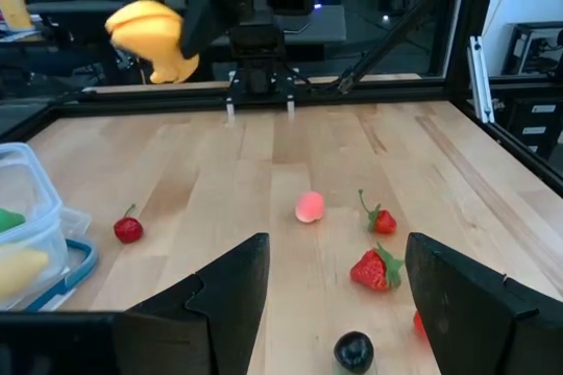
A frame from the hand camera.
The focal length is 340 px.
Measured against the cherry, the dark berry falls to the right in the image.
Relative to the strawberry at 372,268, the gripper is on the left.
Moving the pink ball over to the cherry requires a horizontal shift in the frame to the left.
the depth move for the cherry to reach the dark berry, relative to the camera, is closer
